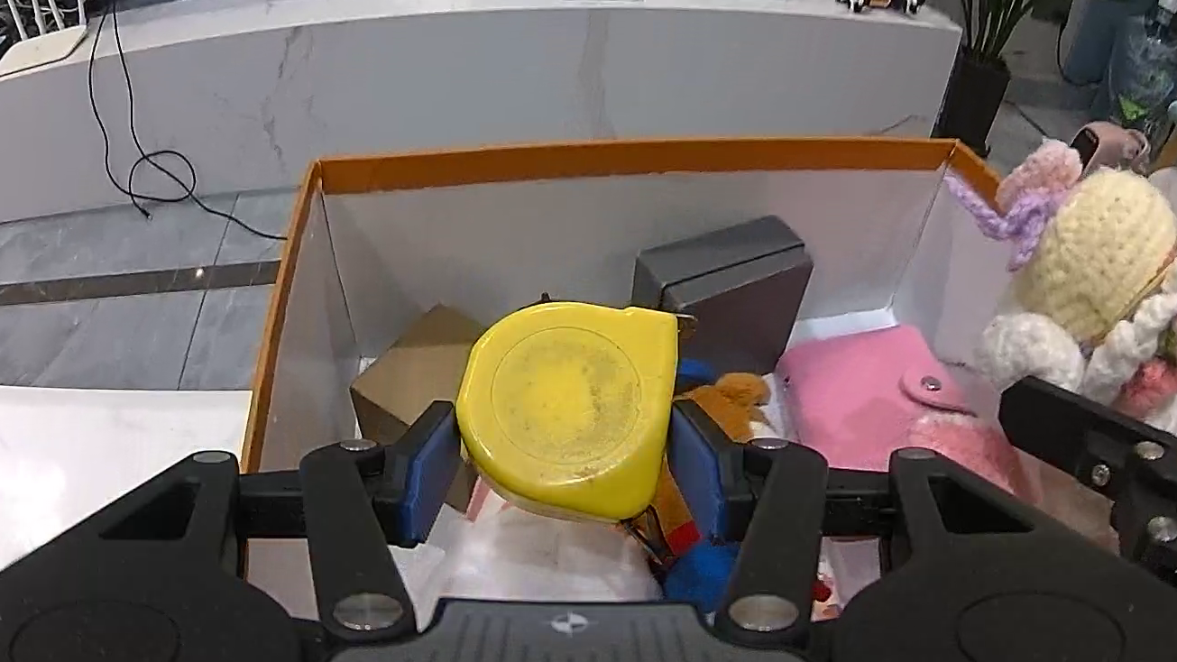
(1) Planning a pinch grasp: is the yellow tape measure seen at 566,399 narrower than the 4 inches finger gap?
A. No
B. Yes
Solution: B. Yes
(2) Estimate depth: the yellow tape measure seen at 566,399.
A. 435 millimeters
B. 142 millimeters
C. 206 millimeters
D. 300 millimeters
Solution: B. 142 millimeters
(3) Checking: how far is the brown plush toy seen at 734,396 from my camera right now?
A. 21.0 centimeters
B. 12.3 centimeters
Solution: A. 21.0 centimeters
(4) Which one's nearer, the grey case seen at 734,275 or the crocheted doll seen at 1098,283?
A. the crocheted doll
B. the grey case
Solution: A. the crocheted doll
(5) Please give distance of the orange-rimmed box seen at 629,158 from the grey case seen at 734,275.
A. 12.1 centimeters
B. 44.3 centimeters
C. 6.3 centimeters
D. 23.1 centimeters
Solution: C. 6.3 centimeters
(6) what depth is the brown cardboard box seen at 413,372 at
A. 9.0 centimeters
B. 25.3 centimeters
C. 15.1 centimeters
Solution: B. 25.3 centimeters
